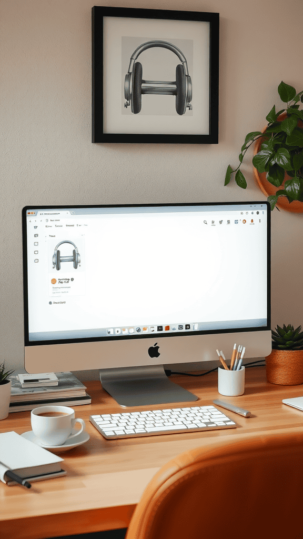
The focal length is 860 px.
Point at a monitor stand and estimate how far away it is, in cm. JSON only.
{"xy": [142, 386], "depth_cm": 191.1}
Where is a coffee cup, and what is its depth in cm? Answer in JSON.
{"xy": [55, 424], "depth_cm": 153.9}
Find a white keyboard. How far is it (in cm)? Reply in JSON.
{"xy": [160, 422], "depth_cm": 167.4}
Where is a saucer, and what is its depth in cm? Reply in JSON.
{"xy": [58, 447], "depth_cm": 153.6}
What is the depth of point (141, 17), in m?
1.995
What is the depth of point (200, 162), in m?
2.092
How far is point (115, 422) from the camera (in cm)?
167.6
